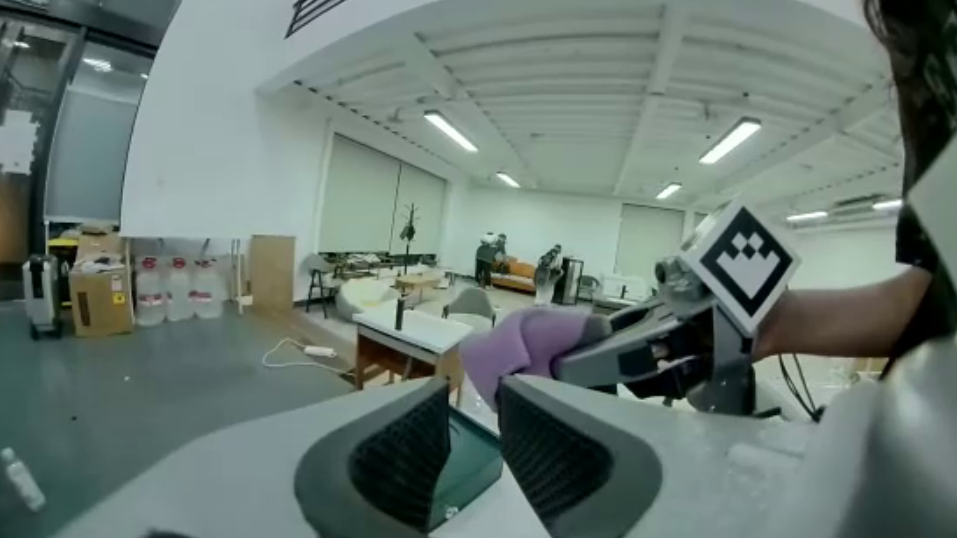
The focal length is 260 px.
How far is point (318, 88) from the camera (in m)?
2.778
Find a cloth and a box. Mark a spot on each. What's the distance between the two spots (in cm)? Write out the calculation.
Cloth: at (514, 346), depth ≈ 19.2 cm
Box: at (472, 458), depth ≈ 31.6 cm
Gap across the image ≈ 22.4 cm
Depth gap = 31.6 − 19.2 = 12.4 cm
Distance = √(gap across the image² + depth gap²) = √(22.4² + 12.4²) = 25.6 cm
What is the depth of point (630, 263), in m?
4.580
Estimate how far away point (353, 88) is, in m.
2.788
